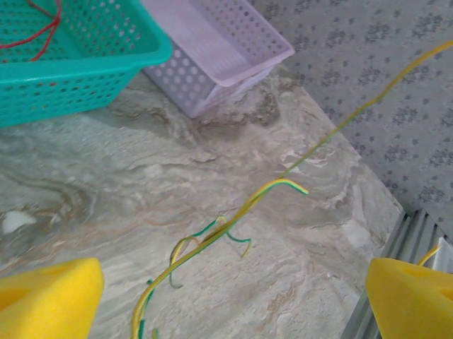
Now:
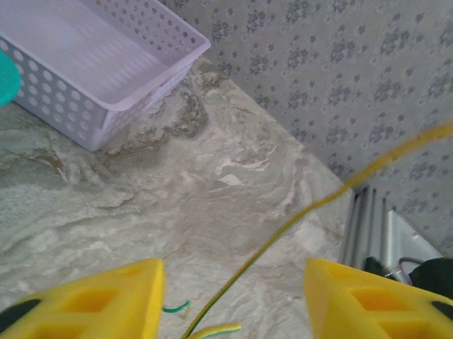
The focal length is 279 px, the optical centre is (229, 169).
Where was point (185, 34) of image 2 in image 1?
[273, 40]
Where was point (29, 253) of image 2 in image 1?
[143, 176]
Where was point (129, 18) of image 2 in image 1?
[229, 23]
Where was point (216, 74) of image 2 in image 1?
[291, 80]
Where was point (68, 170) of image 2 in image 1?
[173, 127]
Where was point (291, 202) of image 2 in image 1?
[342, 200]
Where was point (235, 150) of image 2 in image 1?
[299, 144]
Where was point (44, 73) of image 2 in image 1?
[176, 51]
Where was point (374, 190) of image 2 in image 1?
[426, 214]
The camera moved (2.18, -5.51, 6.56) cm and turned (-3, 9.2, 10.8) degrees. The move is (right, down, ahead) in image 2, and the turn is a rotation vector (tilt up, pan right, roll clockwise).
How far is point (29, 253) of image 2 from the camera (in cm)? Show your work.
Match in image 1: (143, 176)
Lens distortion: small
With the camera's turn undone = (143, 176) rotated by (3, -9.2, -10.8) degrees = (93, 183)
Disparity in y = 183 - 253 = -70 px
Pixels from centre = 183 - 169 = 14 px
Depth = (focal length · move down - pixels from centre · move ahead) / disparity = (279 · (-5.51) - 14 · 6.56) / (-70) = (-1537.29 - 91.84) / (-70) = -1629.13 / (-70) = 23.3 cm
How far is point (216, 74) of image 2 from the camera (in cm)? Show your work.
Match in image 1: (291, 80)
Lens distortion: small
With the camera's turn undone = (291, 80) rotated by (3, -9.2, -10.8) degrees = (227, 59)
Disparity in y = 59 - 74 = -15 px
Pixels from centre = 59 - 169 = -110 px
Depth = (focal length · move down - pixels from centre · move ahead) / disparity = (279 · (-5.51) - (-110) · 6.56) / (-15) = (-1537.29 - (-721.6)) / (-15) = -815.69 / (-15) = 54.4 cm
